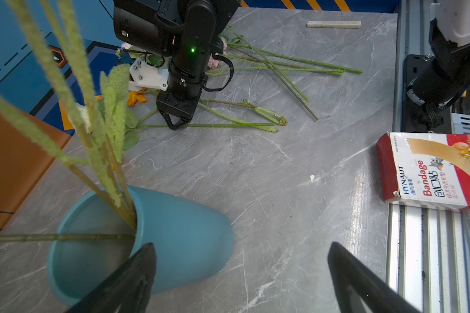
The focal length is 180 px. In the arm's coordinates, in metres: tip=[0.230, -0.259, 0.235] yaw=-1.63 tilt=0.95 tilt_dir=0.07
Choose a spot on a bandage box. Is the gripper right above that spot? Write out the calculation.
Bandage box: at (439, 170)
Spot straight below the gripper: (264, 249)
Offset right in the image ≈ 0.262 m
Offset up in the image ≈ 0.093 m
Image right, in the arm's axes = (cos(yaw), sin(yaw)) = (cos(-1.63), sin(-1.63)) = (-0.059, -0.998)
Image up, in the arm's axes = (-sin(yaw), cos(yaw)) = (0.998, -0.059)
Move = offset right × image right + offset up × image up = 0.262 × (-0.059, -0.998) + 0.093 × (0.998, -0.059) = (0.077, -0.267) m
Goal = tip + move = (0.230, -0.259) + (0.077, -0.267) = (0.307, -0.526) m
Distance to move = √(0.077² + (-0.267)²) = 0.278 m
Lined up (within 0.02 m)? 0.278 ≥ 0.02, so no
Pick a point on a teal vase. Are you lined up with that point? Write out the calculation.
Teal vase: at (188, 231)
Spot straight below the gripper: (264, 249)
Offset right in the image ≈ -0.060 m
Offset up in the image ≈ 0.015 m
Image right, in the arm's axes = (cos(yaw), sin(yaw)) = (cos(-1.63), sin(-1.63)) = (-0.059, -0.998)
Image up, in the arm's axes = (-sin(yaw), cos(yaw)) = (0.998, -0.059)
Move = offset right × image right + offset up × image up = -0.060 × (-0.059, -0.998) + 0.015 × (0.998, -0.059) = (0.019, 0.059) m
Goal = tip + move = (0.230, -0.259) + (0.019, 0.059) = (0.249, -0.200) m
Distance to move = √(0.019² + 0.059²) = 0.062 m
Lined up (within 0.02 m)? 0.062 ≥ 0.02, so no
